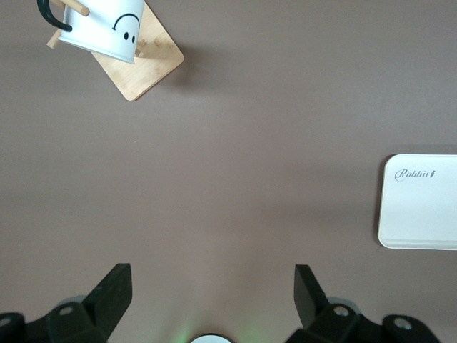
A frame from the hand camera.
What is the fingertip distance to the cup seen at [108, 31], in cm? 31.2 cm.
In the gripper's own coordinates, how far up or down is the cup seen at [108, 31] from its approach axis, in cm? Up: 21.6 cm.
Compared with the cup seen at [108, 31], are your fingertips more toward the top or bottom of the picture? Bottom.
